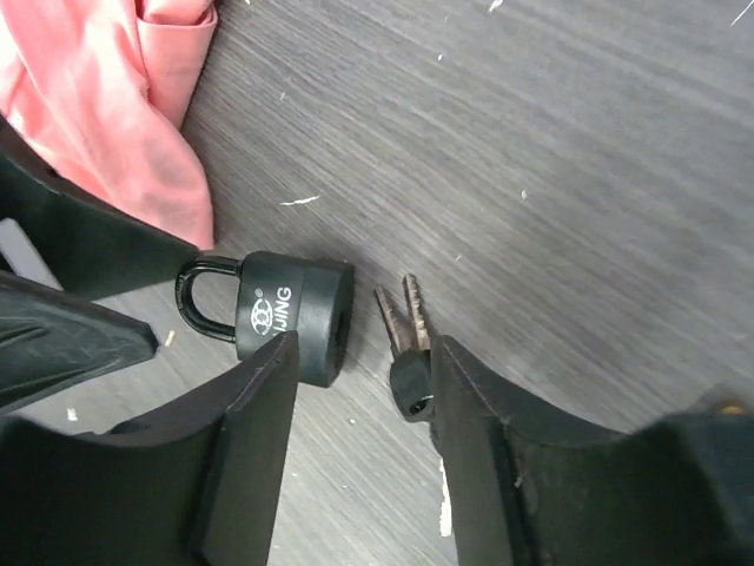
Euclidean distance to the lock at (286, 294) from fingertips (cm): 6.5
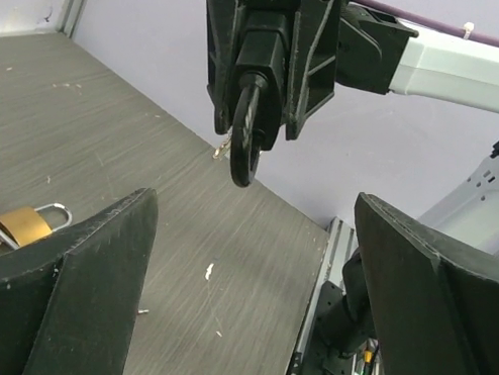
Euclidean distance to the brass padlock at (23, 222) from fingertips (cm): 39.4
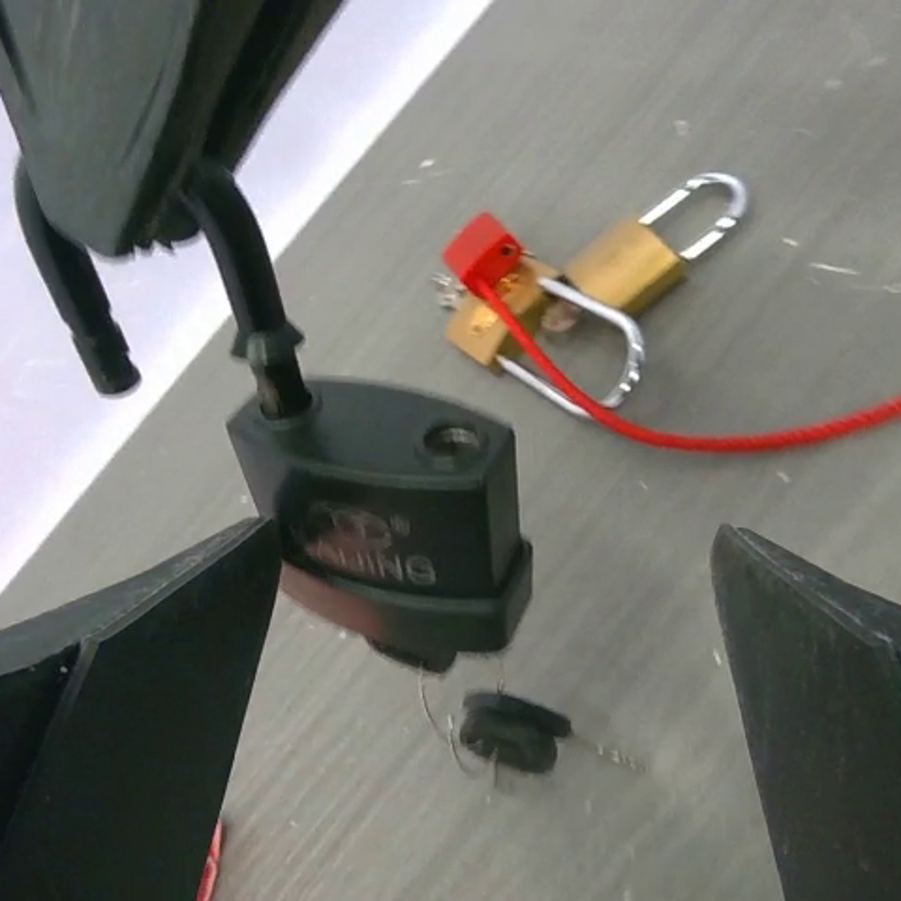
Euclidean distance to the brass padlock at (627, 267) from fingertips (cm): 19.5
